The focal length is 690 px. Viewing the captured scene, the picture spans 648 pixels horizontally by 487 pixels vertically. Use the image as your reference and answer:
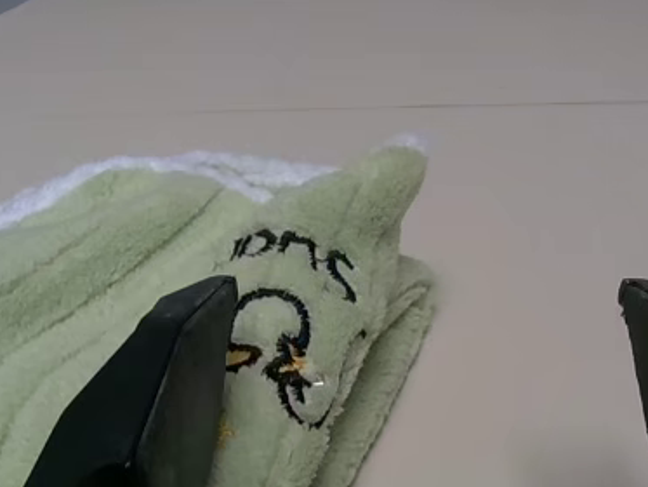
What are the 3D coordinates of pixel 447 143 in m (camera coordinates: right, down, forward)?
(0.062, -0.050, 0.341)

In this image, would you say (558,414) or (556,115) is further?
(556,115)

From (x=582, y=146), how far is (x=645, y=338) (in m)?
0.238

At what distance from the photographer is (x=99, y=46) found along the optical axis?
0.521 m

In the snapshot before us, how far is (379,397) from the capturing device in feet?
0.631

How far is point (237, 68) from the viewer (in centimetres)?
46.1

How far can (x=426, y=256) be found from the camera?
0.255 m

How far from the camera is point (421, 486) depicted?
0.170 m

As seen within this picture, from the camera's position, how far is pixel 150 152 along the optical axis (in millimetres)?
351

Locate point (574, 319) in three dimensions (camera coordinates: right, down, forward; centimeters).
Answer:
(8.2, 2.5, 21.9)

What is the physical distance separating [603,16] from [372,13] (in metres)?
0.186

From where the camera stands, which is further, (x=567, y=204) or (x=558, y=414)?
(x=567, y=204)

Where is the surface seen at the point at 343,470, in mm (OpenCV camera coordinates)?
(5, 56, 171)

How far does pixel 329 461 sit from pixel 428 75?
311 mm

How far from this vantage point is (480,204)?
286 mm

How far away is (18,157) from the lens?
0.353 m

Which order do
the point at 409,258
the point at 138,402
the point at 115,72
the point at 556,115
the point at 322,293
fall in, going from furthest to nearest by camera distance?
the point at 115,72 > the point at 556,115 > the point at 409,258 > the point at 322,293 > the point at 138,402

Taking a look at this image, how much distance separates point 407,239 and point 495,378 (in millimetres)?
81

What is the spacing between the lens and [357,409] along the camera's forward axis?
0.188m

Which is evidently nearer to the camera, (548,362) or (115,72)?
(548,362)

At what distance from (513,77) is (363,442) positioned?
0.306 metres

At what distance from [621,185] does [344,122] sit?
0.482ft

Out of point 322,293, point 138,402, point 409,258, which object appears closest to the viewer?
point 138,402
